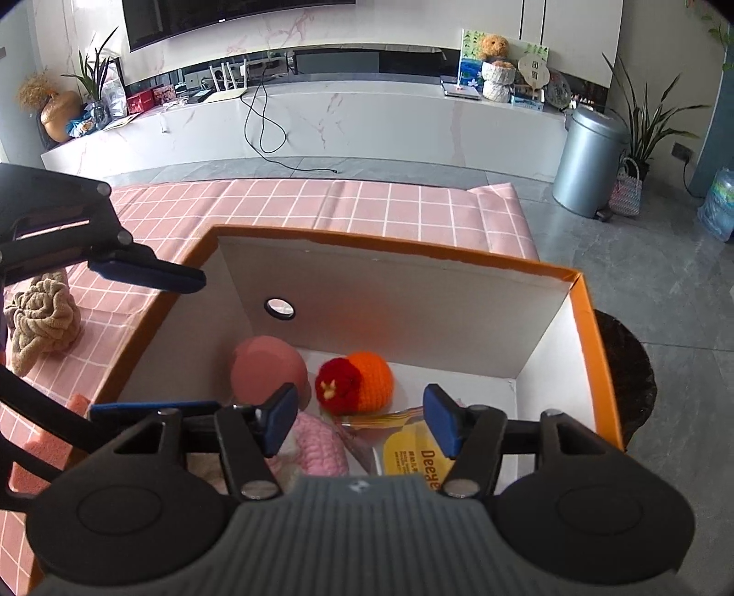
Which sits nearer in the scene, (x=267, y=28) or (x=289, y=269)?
(x=289, y=269)

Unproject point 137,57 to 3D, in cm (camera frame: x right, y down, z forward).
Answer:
(-123.5, -138.8, 118.5)

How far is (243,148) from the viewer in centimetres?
137.6

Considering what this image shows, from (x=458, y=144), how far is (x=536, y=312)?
4.194ft

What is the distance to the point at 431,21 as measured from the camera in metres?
1.035

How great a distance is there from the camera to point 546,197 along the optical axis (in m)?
1.204

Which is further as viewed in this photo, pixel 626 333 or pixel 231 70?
pixel 231 70

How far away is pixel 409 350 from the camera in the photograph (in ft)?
0.770

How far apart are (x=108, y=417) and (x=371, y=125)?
1.387 metres

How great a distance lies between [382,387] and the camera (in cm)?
20.4

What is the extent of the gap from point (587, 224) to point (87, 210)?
56.20 inches

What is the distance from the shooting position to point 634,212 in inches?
43.52

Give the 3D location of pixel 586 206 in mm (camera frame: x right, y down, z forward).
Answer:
(879, -405, 1097)

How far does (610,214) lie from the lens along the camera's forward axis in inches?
43.92

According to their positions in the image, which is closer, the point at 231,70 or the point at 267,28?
the point at 267,28

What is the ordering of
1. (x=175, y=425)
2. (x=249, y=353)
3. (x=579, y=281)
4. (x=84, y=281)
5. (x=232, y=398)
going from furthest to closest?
(x=84, y=281), (x=232, y=398), (x=249, y=353), (x=579, y=281), (x=175, y=425)

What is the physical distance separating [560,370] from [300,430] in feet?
0.504

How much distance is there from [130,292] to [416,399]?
311 millimetres

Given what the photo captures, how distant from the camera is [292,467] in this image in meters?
0.176

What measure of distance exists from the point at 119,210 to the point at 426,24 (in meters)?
1.370

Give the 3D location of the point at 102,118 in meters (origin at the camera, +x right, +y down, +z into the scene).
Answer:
(-1.489, -1.091, 1.309)

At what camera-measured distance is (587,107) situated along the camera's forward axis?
3.356ft

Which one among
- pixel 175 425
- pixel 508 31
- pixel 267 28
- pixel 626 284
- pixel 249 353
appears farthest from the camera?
pixel 267 28
